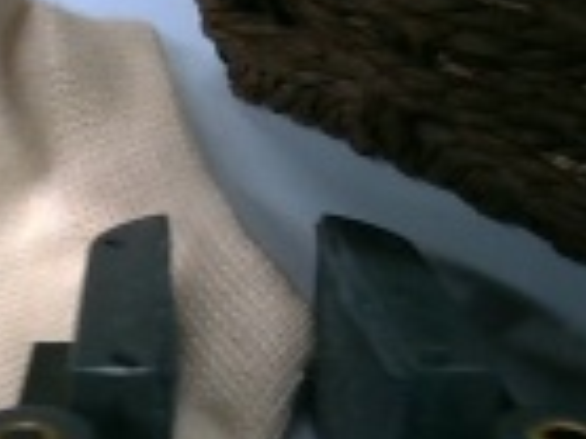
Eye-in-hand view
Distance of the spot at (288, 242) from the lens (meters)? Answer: 0.123 m
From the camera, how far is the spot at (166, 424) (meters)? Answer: 0.070 m
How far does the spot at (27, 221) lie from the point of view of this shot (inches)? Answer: 3.8 in
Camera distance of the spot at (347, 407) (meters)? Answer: 0.083 m
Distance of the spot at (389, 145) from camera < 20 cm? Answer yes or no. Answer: Yes
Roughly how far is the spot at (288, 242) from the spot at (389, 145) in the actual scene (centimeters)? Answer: 1.9 cm
